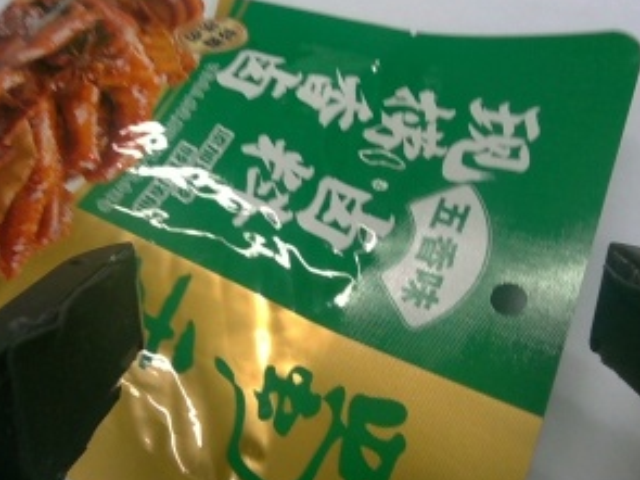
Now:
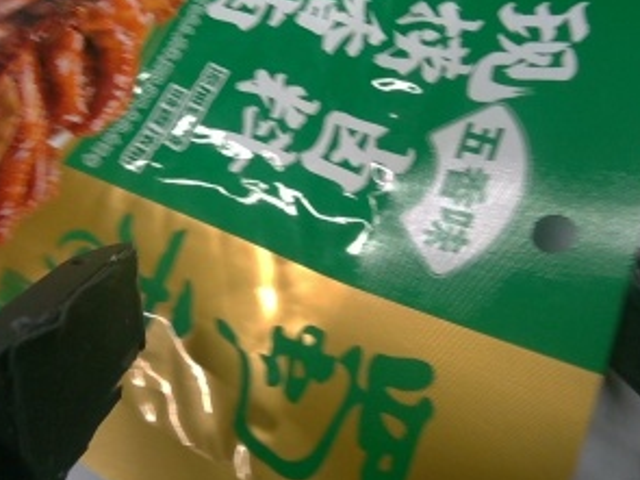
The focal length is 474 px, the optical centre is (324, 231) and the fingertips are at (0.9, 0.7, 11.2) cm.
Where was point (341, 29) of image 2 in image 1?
[335, 105]
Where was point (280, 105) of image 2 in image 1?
[280, 168]
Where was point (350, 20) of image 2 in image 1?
[343, 98]
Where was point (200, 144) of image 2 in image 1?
[205, 198]
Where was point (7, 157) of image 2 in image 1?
[22, 196]
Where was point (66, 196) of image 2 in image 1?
[78, 237]
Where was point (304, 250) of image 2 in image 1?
[296, 299]
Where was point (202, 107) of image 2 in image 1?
[209, 165]
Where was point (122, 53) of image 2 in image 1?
[137, 109]
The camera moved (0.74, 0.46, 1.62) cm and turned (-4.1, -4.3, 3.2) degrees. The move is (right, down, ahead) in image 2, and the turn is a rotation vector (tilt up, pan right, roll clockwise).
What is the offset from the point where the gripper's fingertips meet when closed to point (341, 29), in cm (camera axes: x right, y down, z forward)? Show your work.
Match in image 1: (335, 105)
Lens distortion: small
Without the rotation = (335, 105) rotated by (4.1, 4.3, -3.2) degrees = (363, 66)
Disparity in y = 66 − 29 = 37 px
Pixels from centre = 66 − 231 = -165 px
Depth = (focal length × move down − pixels from centre × move ahead) ÷ disparity = (474 × 0.46 − (-165) × 1.62) ÷ 37 = (218.04 − (-267.3)) ÷ 37 = 485.34 ÷ 37 = 13.1 cm
Right of the camera = (x − centre x) × depth ÷ focal length = (341 − 324) × 13.1 ÷ 474 = 0.5 cm
Down from the camera = (y − centre y) × depth ÷ focal length = (29 − 231) × 13.1 ÷ 474 = -5.6 cm
Offset = (right, down, depth) − fingertips = (0.5, -5.6, 13.1) − (0.9, 0.7, 11.2) = (-0.4, -6.3, 1.9) cm
If I closed now, would that point be between the fingertips? no
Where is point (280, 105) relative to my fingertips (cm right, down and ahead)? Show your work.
Match in image 1: (280, 168)
Lens distortion: small
Without the rotation = (280, 168) rotated by (4.1, 4.3, -3.2) degrees = (311, 135)
Disparity in x = 311 − 280 = 31 px
Pixels from centre = 311 − 324 = -13 px
Depth = (focal length × move right − pixels from centre × move ahead) ÷ disparity = (474 × 0.74 − (-13) × 1.62) ÷ 31 = (350.76 − (-21.06)) ÷ 31 = 371.82 ÷ 31 = 12.0 cm
Right of the camera = (x − centre x) × depth ÷ focal length = (280 − 324) × 12.0 ÷ 474 = -1.1 cm
Down from the camera = (y − centre y) × depth ÷ focal length = (105 − 231) × 12.0 ÷ 474 = -3.2 cm
Offset = (right, down, depth) − fingertips = (-1.1, -3.2, 12.0) − (0.9, 0.7, 11.2) = (-2.0, -3.9, 0.8) cm
If I closed now, would that point be between the fingertips? no
